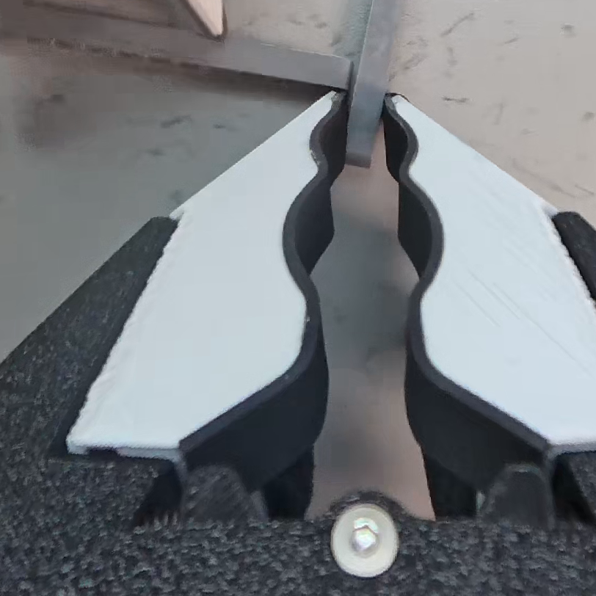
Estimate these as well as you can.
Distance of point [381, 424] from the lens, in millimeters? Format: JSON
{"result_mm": 160}
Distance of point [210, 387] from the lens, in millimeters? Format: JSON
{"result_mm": 75}
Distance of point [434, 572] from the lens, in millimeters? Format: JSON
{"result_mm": 55}
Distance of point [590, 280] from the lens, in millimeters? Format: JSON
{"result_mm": 81}
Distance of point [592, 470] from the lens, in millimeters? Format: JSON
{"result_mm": 64}
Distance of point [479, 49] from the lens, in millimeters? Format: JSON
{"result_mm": 141}
